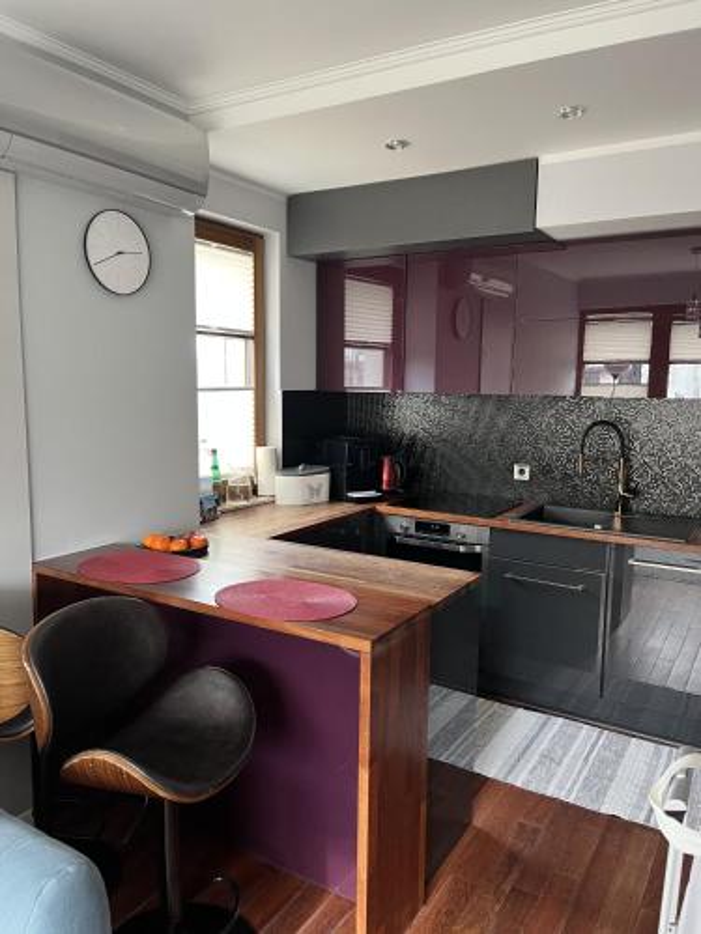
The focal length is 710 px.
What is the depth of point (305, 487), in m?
3.512
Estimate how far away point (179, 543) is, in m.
2.439
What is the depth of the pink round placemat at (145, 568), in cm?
221.7
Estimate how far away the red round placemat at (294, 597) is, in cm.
189.5
